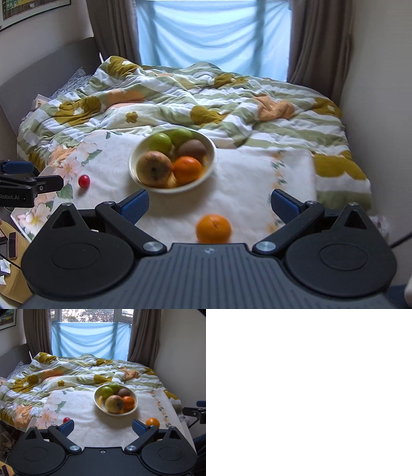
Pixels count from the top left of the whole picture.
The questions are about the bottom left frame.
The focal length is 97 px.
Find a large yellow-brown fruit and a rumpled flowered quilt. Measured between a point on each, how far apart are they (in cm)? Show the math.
Large yellow-brown fruit: at (114, 404), depth ≈ 32.8 cm
Rumpled flowered quilt: at (64, 373), depth ≈ 89.0 cm
Offset in the image plane ≈ 50.8 cm
Depth offset = 89.0 - 32.8 = 56.2 cm
Straight-line distance = √(offset in the image plane² + depth offset²) = √(50.8² + 56.2²) = 75.8 cm
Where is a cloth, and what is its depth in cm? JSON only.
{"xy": [79, 406], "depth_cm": 38.9}
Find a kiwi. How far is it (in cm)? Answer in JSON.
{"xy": [123, 392], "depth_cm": 41.2}
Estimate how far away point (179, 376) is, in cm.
77.4
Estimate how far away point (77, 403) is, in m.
0.40
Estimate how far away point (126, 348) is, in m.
1.40
